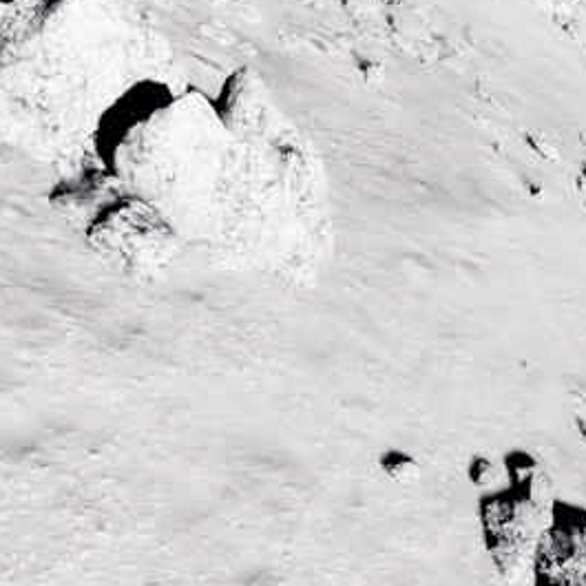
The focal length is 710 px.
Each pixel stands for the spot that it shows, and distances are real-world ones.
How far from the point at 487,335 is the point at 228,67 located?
8.87 meters

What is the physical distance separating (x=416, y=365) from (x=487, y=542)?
3.84m

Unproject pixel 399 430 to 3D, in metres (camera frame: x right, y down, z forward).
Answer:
(1.87, 2.43, 12.04)

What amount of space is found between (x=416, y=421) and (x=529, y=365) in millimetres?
4523

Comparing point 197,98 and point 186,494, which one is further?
point 197,98

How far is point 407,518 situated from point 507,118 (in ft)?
60.0

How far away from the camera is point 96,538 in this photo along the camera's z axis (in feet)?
26.4

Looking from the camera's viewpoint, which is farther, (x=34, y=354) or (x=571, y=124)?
(x=571, y=124)

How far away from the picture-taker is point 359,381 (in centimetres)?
1246

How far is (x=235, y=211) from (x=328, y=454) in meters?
4.44

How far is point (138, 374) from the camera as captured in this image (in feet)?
33.6

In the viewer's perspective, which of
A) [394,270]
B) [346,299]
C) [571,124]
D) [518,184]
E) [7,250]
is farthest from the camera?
[571,124]

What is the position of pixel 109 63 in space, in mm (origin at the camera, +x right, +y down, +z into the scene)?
(-2924, -3555, 12969)

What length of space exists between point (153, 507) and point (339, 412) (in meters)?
3.94

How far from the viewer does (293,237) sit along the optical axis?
13.4m

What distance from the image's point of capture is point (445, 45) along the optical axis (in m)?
25.9

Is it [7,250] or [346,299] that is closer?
[7,250]

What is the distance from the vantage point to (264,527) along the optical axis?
9.24 metres

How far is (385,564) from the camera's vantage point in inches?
381

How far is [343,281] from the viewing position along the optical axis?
47.5 feet

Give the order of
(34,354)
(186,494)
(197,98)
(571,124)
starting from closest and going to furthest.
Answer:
(186,494), (34,354), (197,98), (571,124)

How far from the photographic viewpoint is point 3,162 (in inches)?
490

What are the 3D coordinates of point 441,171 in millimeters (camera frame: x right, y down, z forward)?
(4128, -3120, 20239)
